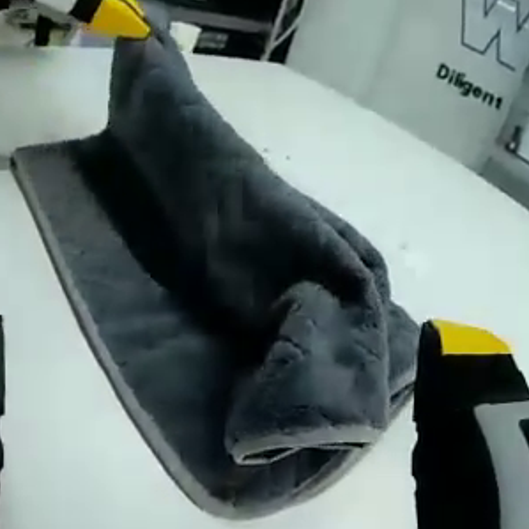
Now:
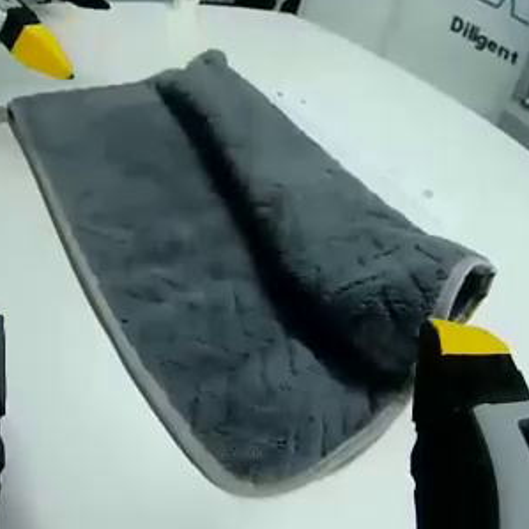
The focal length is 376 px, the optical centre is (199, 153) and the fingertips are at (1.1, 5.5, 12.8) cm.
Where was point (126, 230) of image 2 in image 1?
[123, 282]
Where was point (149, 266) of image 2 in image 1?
[145, 315]
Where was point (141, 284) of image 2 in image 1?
[138, 332]
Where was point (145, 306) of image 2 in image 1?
[141, 352]
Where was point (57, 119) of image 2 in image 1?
[57, 169]
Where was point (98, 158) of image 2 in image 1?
[96, 210]
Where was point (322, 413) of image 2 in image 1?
[298, 445]
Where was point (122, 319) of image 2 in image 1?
[120, 362]
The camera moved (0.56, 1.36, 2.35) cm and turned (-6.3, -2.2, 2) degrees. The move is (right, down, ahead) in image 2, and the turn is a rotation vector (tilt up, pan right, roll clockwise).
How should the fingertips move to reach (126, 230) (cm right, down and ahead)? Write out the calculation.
Same point in image 1: (123, 282)
Lens distortion: too large to triangulate
Estimated depth ≈ 21.8 cm
Right of the camera ≈ -4.3 cm
Down from the camera ≈ 4.6 cm
From the fingertips = (right, down, depth) − fingertips = (-4.3, 4.6, 21.8) − (1.1, 5.5, 12.8) = (-5.4, -0.9, 9.0) cm
Is that point where the fingertips would close? no
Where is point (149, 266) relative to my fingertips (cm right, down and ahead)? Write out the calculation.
Same point in image 1: (145, 315)
Lens distortion: too large to triangulate
Estimated depth ≈ 20.0 cm
Right of the camera ≈ -2.7 cm
Down from the camera ≈ 6.3 cm
From the fingertips = (right, down, depth) − fingertips = (-2.7, 6.3, 20.0) − (1.1, 5.5, 12.8) = (-3.8, 0.8, 7.2) cm
Is that point where the fingertips would close? no
